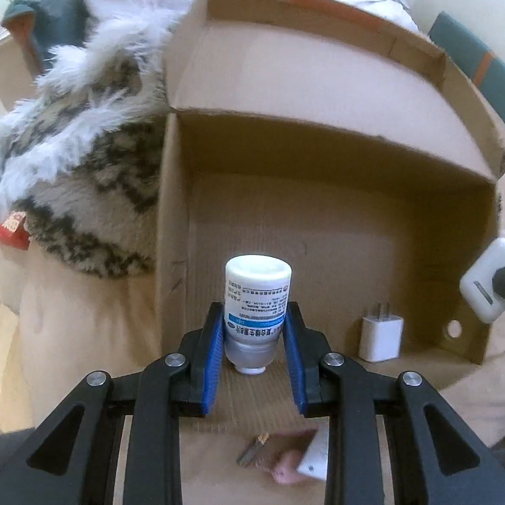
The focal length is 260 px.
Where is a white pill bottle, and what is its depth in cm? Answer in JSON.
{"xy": [254, 304], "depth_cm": 9.6}
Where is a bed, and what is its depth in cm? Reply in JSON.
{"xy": [76, 334], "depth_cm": 19.4}
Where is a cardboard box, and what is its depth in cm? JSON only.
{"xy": [342, 223], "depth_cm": 24.1}
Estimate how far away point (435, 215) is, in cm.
25.1
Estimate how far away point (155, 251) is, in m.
0.20
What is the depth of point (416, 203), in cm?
25.8
